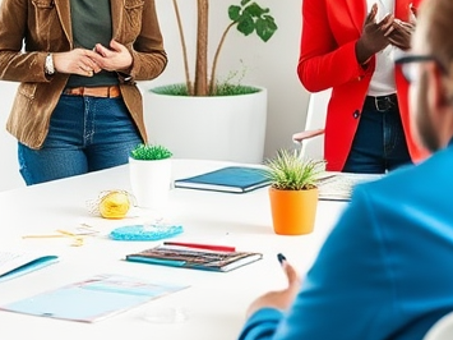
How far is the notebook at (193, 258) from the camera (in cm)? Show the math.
Edge pixels: (125, 260), (262, 254)
Actual size ≈ 23.8 cm
Apparent size = √((262 - 125)² + (260 - 254)²) = 137 px
Focal length ≈ 1260 px
Depth = focal length × actual size / apparent size = 1260 × 23.8 / 137 = 218.9 cm
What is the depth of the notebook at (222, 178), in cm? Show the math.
Edge pixels: (174, 180), (270, 180)
Actual size ≈ 22.1 cm
Apparent size = 270 - 174 = 96 px
Depth = focal length × actual size / apparent size = 1260 × 22.1 / 96 = 290.1 cm
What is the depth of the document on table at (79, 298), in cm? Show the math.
Edge pixels: (0, 308), (184, 285)
Actual size ≈ 29.1 cm
Apparent size = √((184 - 0)² + (308 - 285)²) = 185 px
Depth = focal length × actual size / apparent size = 1260 × 29.1 / 185 = 198.2 cm
